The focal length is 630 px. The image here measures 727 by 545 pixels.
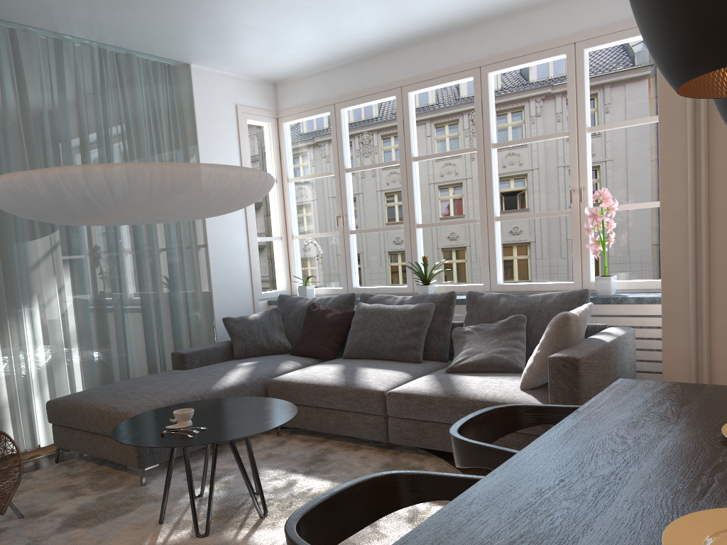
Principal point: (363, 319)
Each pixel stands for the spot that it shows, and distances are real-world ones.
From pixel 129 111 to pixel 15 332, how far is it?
1.80 meters

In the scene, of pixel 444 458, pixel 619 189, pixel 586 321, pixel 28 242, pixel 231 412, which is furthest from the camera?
pixel 619 189

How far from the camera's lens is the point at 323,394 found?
384 cm

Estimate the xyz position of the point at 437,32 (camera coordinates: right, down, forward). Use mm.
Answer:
(556, -2154, 4703)

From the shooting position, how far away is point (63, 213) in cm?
296

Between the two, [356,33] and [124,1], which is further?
[356,33]

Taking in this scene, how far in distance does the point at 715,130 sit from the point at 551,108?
58956mm

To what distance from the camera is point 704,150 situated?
294 centimetres

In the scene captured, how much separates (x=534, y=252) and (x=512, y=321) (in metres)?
57.8

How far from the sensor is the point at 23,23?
399cm

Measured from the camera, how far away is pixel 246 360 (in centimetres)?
476

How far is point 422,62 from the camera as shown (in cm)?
485

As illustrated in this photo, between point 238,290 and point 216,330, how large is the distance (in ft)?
1.39

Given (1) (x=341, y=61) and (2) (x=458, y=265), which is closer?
(1) (x=341, y=61)

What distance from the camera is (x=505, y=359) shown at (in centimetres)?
365

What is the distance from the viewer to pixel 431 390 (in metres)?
3.45

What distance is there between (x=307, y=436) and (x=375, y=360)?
2.33 feet

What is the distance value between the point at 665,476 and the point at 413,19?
12.9 ft

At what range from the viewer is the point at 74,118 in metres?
4.29

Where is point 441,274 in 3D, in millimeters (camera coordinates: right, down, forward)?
(8085, -4683, 64704)

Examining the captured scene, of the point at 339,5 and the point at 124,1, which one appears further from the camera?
the point at 339,5

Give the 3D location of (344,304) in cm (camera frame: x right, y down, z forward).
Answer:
(-15, -11, 484)

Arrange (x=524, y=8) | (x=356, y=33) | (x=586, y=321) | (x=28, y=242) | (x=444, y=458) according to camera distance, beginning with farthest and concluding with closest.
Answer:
1. (x=356, y=33)
2. (x=524, y=8)
3. (x=28, y=242)
4. (x=444, y=458)
5. (x=586, y=321)
